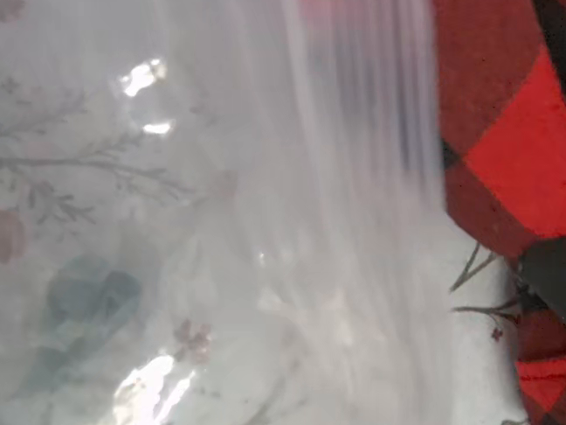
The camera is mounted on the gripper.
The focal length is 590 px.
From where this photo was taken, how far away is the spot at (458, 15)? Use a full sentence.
Measured from the camera, the spot at (458, 15) is 5.0 inches away.
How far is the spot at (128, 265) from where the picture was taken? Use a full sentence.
Measured from the camera, the spot at (128, 265) is 5.3 inches away.
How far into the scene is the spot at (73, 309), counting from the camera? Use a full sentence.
By my estimate, the spot at (73, 309) is 5.2 inches from the camera.
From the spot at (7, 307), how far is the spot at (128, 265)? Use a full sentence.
Taking depth into account, the spot at (7, 307) and the spot at (128, 265) are 1.0 inches apart.
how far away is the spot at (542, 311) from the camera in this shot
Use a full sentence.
The camera sees the spot at (542, 311) at a depth of 6.5 inches.
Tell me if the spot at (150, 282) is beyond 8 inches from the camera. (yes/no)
no
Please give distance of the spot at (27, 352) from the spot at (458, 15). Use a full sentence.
The Euclidean distance from the spot at (27, 352) to the spot at (458, 15) measures 4.5 inches.
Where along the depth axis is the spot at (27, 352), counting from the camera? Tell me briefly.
The spot at (27, 352) is at a depth of 5.1 inches.
